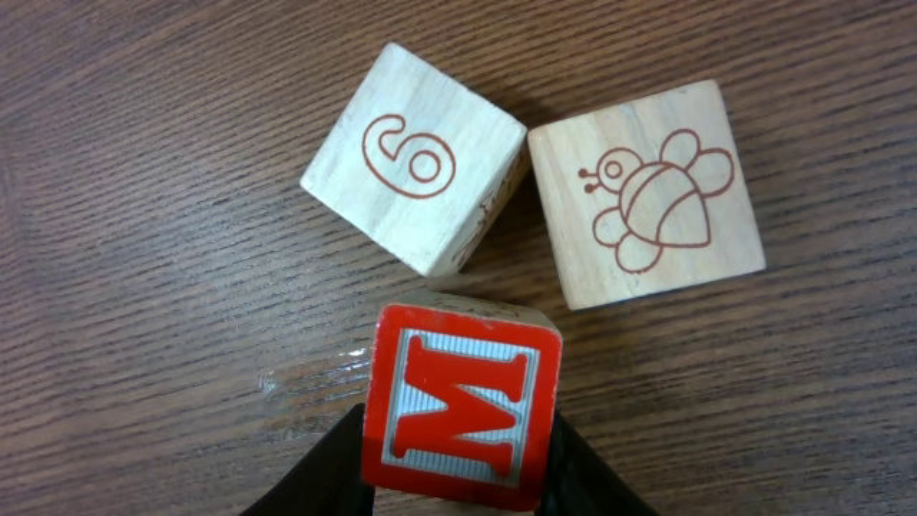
In this picture, how far from the camera is the bee cube @ (638, 169)?
A: 0.013 metres
B: 0.023 metres
C: 0.072 metres
D: 0.041 metres
=> C
Guess how far the red-topped letter cube @ (466, 351) is from the lens.
A: 0.046 metres
B: 0.075 metres
=> B
Planning a pinch grasp on the bee cube @ (638, 169): how wide is it?
A: 0.073 metres
B: 0.047 metres
C: 0.029 metres
=> C
How long would a straight line from the bee cube @ (638, 169) to the red-topped letter cube @ (466, 351) be?
A: 0.027 metres
B: 0.058 metres
C: 0.039 metres
=> C
